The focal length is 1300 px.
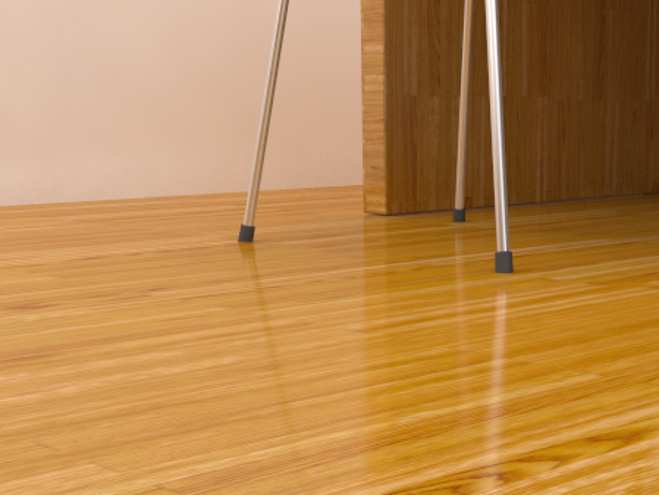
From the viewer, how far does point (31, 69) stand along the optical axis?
7.06 ft

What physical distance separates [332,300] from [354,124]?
155 cm

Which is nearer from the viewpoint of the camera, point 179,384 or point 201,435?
point 201,435

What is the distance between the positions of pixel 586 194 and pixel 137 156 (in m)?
0.77

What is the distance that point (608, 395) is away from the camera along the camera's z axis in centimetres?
71

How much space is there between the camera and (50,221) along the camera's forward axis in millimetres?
1854

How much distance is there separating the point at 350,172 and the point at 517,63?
0.63 metres

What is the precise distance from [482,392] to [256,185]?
850mm

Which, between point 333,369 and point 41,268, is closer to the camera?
point 333,369

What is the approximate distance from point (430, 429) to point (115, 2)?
1.72 m

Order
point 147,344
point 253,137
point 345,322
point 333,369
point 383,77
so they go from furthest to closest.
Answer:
point 253,137 → point 383,77 → point 345,322 → point 147,344 → point 333,369

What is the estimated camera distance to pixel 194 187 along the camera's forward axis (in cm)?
236

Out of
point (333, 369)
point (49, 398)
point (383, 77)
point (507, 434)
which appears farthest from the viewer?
point (383, 77)

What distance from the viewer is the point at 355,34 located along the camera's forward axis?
8.48 ft

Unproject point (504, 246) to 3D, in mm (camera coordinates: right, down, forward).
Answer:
(167, -2, 1241)

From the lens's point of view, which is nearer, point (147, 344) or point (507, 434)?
point (507, 434)

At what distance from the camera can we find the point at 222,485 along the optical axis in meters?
0.55

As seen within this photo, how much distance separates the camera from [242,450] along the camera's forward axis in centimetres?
61

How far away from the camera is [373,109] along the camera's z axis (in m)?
1.88

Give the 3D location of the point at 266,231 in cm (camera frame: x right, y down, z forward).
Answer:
(-8, -2, 168)

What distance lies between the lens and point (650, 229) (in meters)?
1.65

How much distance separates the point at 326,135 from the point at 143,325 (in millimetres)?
1615

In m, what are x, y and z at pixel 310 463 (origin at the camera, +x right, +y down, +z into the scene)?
(-0.01, 0.10, 0.58)
